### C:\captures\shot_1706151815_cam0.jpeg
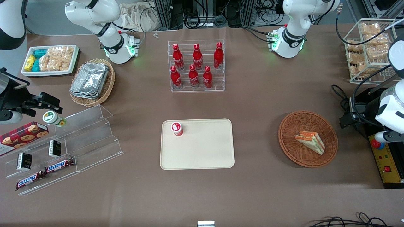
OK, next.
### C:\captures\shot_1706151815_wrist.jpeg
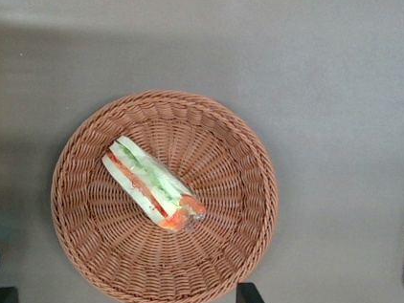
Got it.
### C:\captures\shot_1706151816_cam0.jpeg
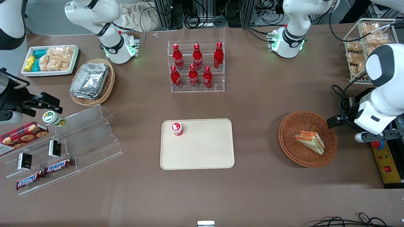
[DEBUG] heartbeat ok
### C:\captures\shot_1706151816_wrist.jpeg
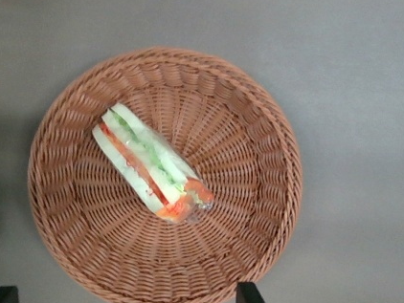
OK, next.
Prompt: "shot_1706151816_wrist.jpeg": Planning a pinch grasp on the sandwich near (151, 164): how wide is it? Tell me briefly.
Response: The estimated width of the sandwich near (151, 164) is 5.4 centimeters.

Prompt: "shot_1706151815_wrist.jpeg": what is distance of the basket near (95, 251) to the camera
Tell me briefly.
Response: The camera sees the basket near (95, 251) at a depth of 51.7 centimeters.

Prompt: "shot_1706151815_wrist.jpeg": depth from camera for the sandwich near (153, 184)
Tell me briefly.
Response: In camera coordinates, the sandwich near (153, 184) has a depth of 43.1 centimeters.

